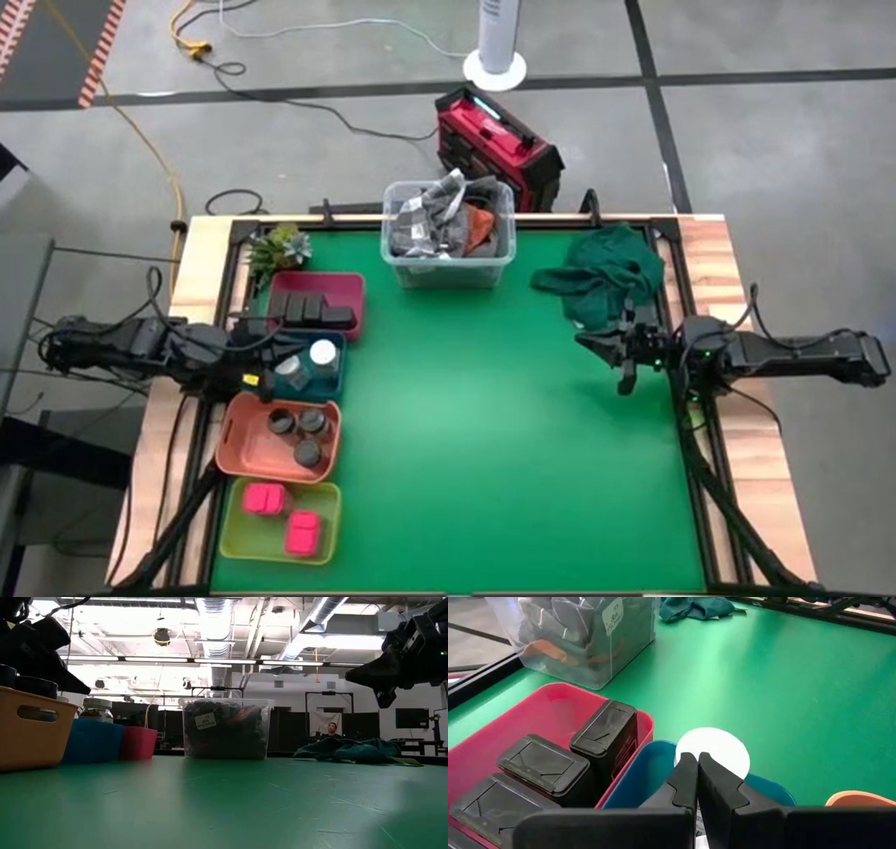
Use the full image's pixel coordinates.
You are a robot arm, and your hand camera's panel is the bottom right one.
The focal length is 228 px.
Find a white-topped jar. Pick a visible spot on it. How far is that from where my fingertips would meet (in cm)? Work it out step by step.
Where the fingertips would meet: pixel (695, 765), depth ≈ 11.0 cm
White-topped jar: pixel (717, 748), depth ≈ 13.2 cm
Forward = object depth − fingertip depth = 13.2 − 11.0 = 2.2 cm
Right of the fingertips ≈ 1.5 cm
Down from the fingertips ≈ -0.6 cm
Straight-line distance = √(forward² + right² + down²) = √(2.2² + 1.5² + (-0.6)²) = 2.7 cm
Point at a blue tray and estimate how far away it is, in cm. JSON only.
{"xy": [632, 781], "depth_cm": 18.2}
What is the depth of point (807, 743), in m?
0.301
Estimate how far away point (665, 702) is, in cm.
33.5
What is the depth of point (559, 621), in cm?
26.4
